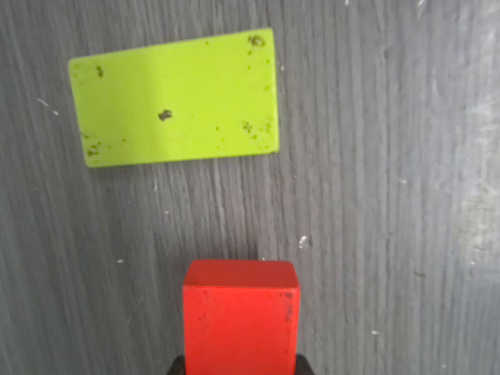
What's the real length of the lone lime green block at pixel [175, 98], longest dimension?

Roughly 0.06 metres.

At what distance from the camera does the red block at pixel [239, 343] appear?

Roughly 0.08 metres.

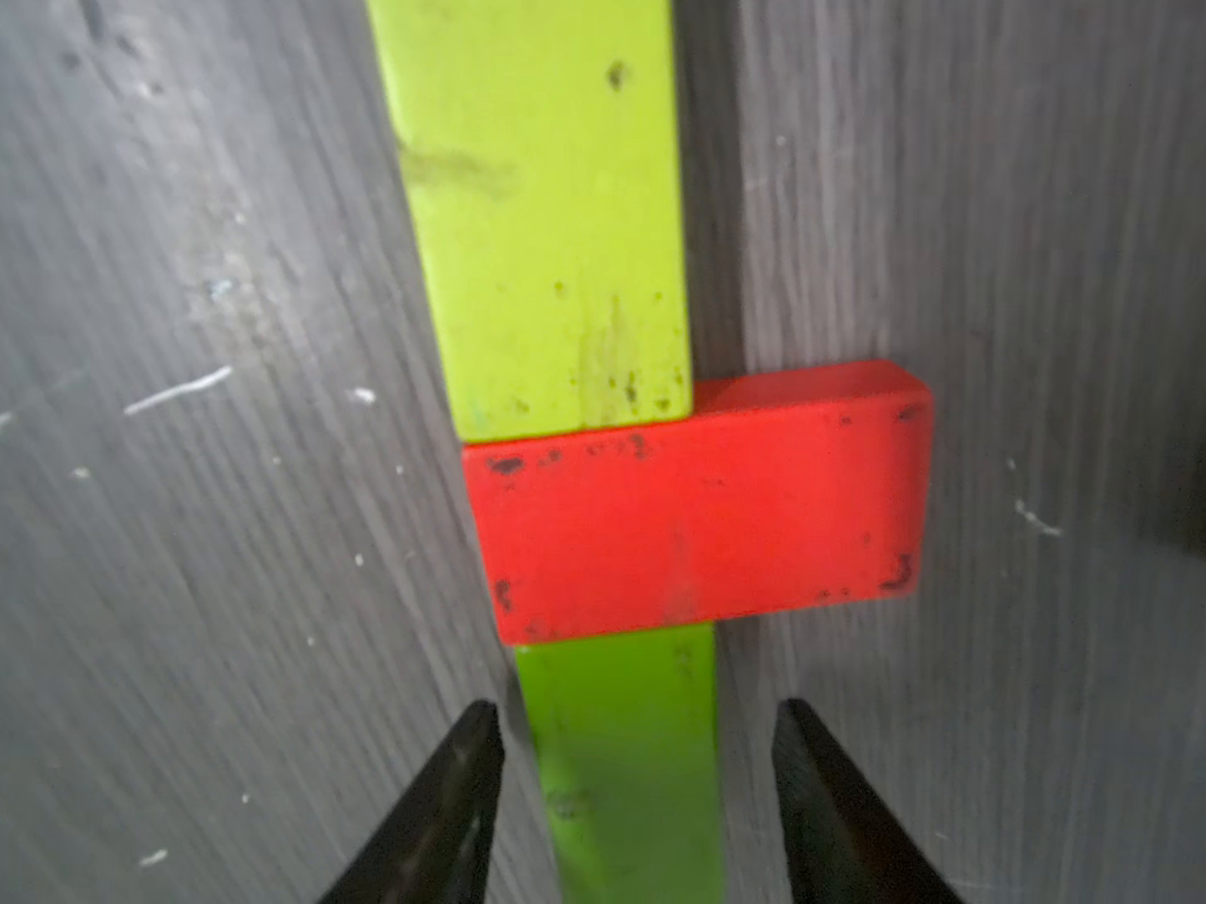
What's the real length of the red block at pixel [698, 510], longest dimension?

Roughly 0.06 metres.

At what distance from the camera does the lime green block at pixel [544, 163] appear?

Roughly 0.06 metres.

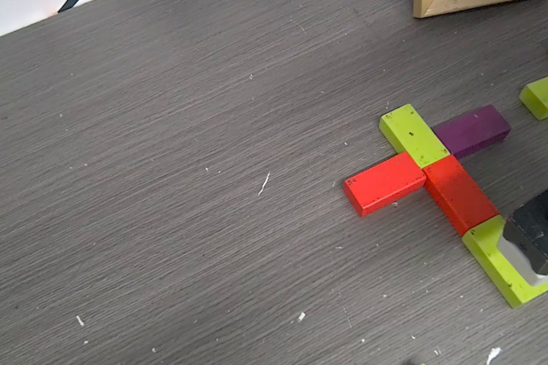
At what distance from the camera does the lime green block at pixel [415, 135] appear?

Roughly 0.33 metres.

